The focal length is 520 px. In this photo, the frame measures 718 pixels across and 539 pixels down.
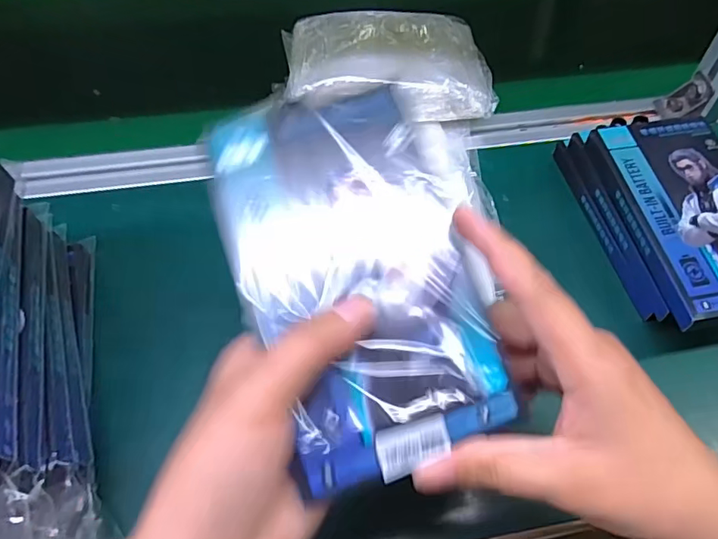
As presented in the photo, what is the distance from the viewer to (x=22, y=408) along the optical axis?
27.6 cm

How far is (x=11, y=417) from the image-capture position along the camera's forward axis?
0.877ft

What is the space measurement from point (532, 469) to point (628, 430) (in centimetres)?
3.9

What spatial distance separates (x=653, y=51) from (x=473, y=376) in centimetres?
71.5

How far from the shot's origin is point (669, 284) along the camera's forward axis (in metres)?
0.312

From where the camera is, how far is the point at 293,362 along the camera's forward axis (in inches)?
7.61

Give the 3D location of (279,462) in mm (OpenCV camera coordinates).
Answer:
(-29, 72, 197)

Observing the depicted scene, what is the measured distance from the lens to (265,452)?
191mm

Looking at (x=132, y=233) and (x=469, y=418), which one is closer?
(x=469, y=418)

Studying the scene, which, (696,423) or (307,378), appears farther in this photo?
(696,423)

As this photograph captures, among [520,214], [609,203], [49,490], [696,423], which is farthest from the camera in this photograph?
[520,214]

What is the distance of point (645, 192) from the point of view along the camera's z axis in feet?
1.134

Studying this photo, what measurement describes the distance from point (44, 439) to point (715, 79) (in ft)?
1.803

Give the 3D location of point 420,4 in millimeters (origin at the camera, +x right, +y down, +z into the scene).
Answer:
(109, -458, 885)

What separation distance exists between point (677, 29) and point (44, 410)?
81.2 centimetres

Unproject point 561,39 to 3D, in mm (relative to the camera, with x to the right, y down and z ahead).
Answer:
(307, -347, 751)

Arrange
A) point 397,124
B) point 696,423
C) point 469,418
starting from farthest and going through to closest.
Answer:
point 696,423 > point 397,124 > point 469,418

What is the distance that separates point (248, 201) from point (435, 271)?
0.281ft

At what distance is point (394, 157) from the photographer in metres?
0.234

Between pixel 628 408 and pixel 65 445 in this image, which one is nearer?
pixel 628 408

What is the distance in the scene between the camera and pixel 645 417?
0.600ft

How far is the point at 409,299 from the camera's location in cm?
21.7

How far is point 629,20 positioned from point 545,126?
380 millimetres
